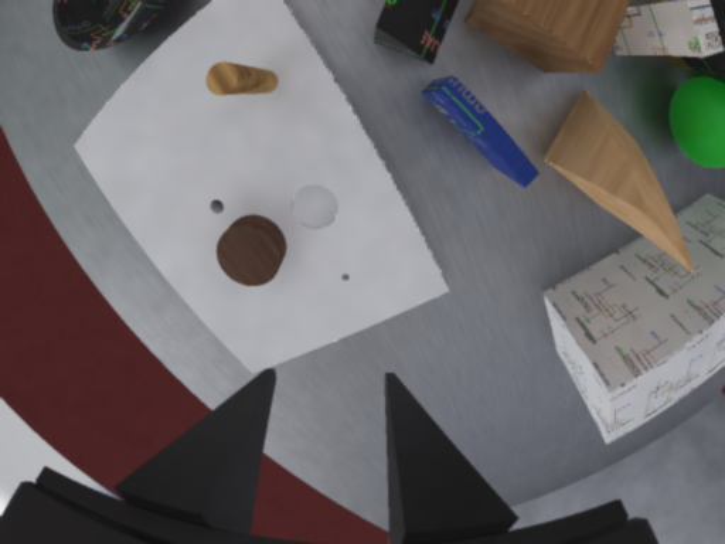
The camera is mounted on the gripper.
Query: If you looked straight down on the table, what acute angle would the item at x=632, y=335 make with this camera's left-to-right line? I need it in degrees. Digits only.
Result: 31
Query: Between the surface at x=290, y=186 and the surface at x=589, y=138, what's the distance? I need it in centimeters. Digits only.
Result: 15
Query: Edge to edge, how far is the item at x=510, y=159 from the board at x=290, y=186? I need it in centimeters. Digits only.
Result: 3
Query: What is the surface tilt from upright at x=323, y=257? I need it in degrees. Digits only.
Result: 90
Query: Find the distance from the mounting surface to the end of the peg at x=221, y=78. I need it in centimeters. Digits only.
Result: 5
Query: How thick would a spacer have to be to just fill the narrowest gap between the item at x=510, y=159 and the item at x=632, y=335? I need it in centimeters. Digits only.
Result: 9
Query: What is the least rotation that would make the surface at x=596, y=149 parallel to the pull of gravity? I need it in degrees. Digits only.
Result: 0
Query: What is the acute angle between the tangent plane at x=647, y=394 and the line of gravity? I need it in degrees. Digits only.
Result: 90
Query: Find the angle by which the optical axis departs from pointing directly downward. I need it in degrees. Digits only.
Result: 30
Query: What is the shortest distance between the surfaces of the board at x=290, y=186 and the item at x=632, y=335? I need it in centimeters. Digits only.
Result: 7
